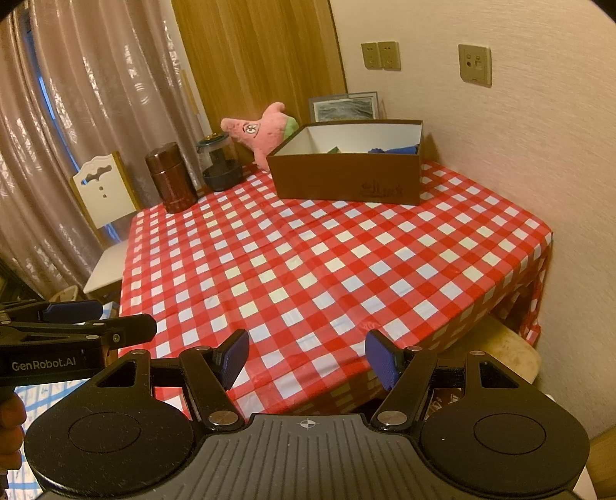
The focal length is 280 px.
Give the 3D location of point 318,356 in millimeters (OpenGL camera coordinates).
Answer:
(13, -115, -357)

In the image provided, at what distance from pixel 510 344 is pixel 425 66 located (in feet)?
2.235

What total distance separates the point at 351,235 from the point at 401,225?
0.326 feet

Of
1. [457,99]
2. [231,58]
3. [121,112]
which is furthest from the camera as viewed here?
[121,112]

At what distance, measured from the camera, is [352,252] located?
506 mm

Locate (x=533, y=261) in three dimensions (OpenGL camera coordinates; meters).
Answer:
(0.423, 0.010, -0.420)

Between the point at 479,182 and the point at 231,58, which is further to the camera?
the point at 231,58

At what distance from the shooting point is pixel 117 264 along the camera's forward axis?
1304 millimetres

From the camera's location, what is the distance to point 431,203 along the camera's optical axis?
1.848 feet

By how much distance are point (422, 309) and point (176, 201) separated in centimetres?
70.5

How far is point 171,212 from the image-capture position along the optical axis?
782 mm

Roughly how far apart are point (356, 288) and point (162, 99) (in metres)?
1.554

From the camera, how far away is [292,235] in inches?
22.77

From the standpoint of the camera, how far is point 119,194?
1.303 m

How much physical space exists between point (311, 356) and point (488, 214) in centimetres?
45.0

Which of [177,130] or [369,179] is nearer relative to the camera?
[369,179]

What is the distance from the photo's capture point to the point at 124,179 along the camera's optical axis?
4.153 ft

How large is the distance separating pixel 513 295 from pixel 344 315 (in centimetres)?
41.1

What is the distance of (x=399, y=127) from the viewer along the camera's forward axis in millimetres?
672

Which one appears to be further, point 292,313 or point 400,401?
point 292,313

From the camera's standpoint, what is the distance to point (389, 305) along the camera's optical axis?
0.405m

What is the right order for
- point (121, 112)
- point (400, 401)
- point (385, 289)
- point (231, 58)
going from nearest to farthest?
point (400, 401)
point (385, 289)
point (231, 58)
point (121, 112)

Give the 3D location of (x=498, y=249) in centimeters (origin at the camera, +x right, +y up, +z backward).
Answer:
(33.5, 2.9, -42.7)
